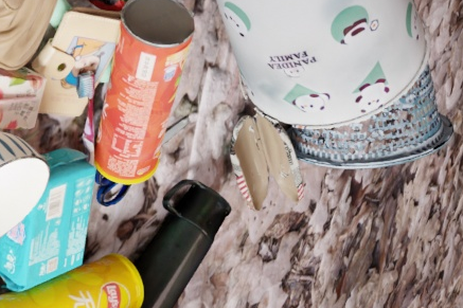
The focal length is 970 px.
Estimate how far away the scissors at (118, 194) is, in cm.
111.2
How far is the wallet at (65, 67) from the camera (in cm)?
92.3
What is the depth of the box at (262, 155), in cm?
127.8
